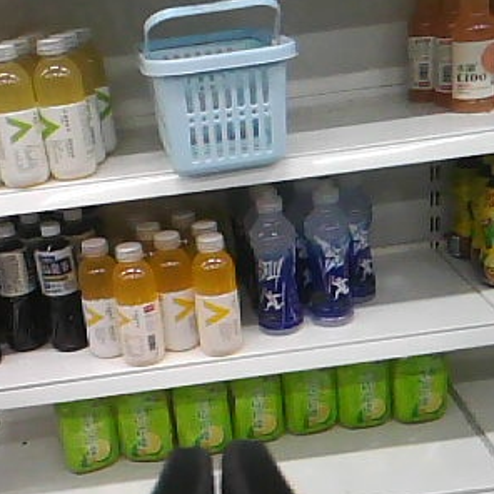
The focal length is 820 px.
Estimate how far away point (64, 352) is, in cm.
132.6
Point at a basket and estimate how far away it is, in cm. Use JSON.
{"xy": [219, 92], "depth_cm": 104.2}
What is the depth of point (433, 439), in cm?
136.8
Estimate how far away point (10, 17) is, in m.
1.368
